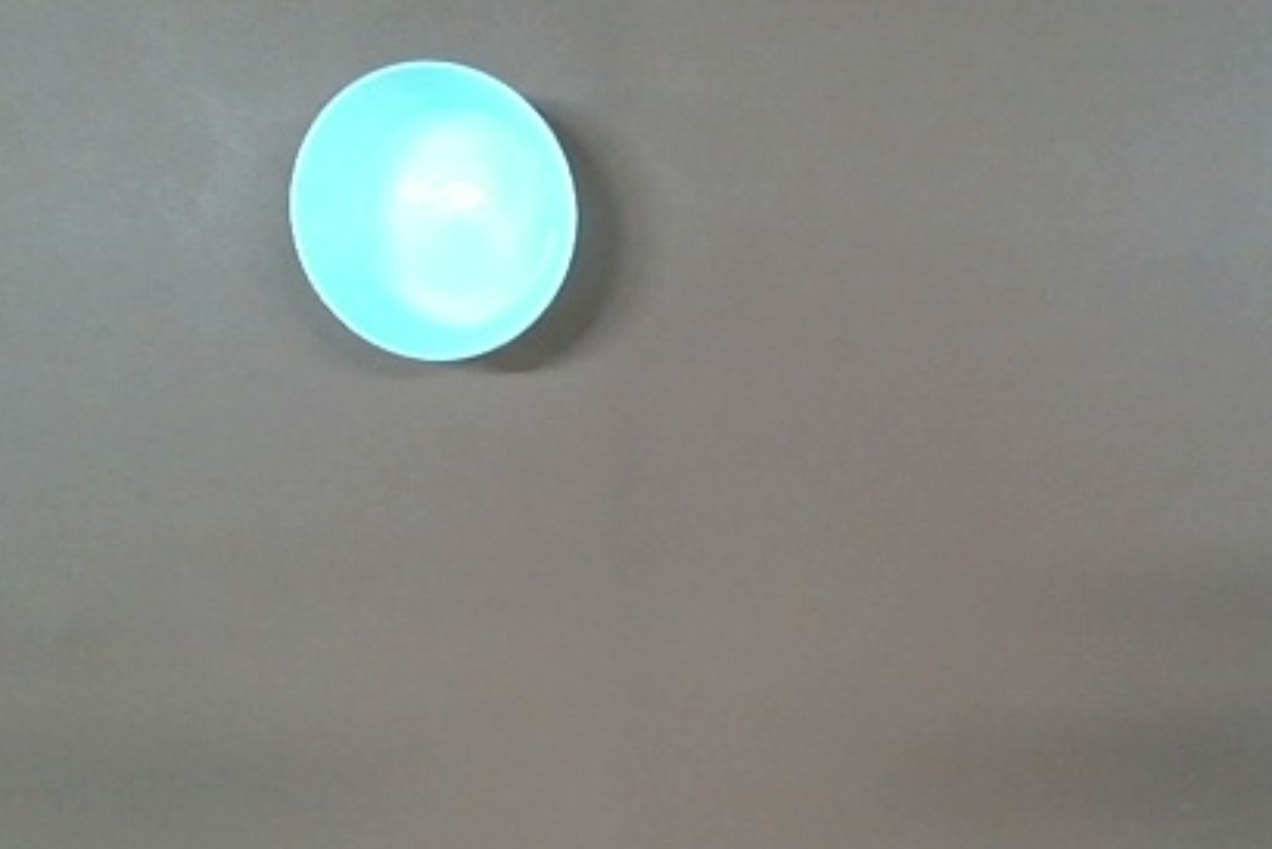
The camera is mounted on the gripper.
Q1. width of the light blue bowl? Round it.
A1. 12 cm, roughly.

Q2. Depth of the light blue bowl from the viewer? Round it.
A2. The depth is 53 cm.

